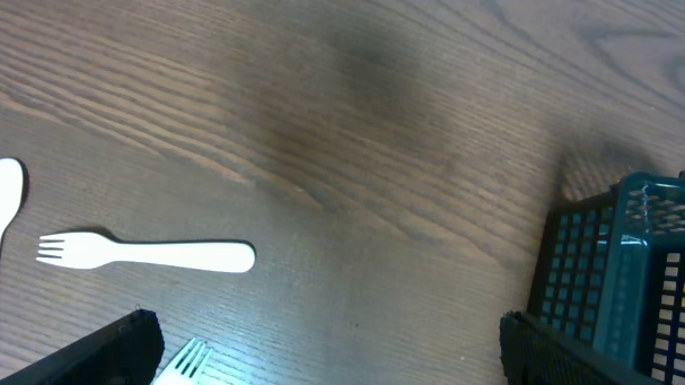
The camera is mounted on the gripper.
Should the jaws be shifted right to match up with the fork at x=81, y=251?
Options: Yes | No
No
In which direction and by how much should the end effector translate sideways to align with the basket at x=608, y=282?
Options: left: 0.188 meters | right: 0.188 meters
right: 0.188 meters
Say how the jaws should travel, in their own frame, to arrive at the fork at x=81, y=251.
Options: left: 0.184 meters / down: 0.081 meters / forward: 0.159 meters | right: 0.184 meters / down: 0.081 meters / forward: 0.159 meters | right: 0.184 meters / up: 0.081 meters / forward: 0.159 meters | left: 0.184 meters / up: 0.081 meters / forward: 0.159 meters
left: 0.184 meters / down: 0.081 meters / forward: 0.159 meters
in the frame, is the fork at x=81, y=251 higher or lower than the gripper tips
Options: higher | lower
higher
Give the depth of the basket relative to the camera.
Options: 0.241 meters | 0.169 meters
0.241 meters
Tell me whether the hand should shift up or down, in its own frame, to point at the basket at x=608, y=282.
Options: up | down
down
